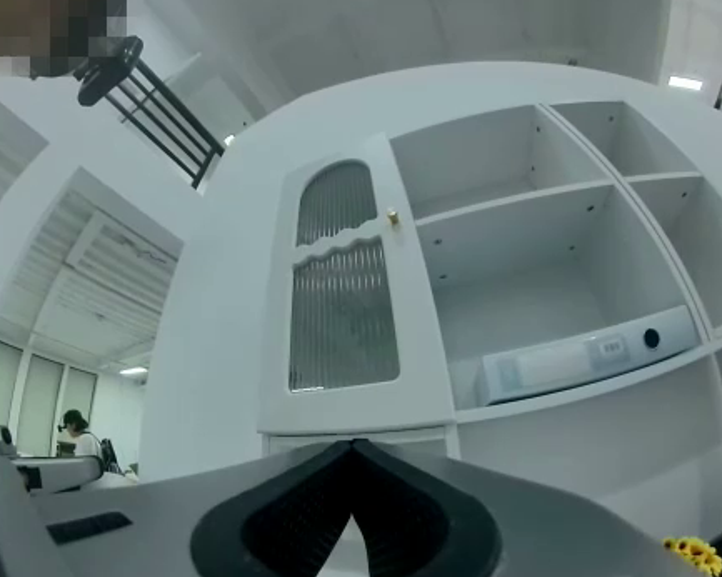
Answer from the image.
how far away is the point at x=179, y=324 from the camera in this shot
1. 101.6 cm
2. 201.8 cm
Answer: 1
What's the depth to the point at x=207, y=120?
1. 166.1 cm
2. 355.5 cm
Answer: 2
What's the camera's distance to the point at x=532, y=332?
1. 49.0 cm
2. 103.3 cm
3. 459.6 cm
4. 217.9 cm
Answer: 1
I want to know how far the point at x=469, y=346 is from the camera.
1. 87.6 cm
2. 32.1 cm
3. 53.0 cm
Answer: 3
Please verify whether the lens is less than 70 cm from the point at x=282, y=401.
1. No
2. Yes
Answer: 2
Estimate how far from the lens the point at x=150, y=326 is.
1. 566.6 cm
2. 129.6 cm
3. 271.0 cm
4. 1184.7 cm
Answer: 3
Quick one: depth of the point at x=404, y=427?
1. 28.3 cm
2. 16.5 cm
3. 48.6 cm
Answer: 1
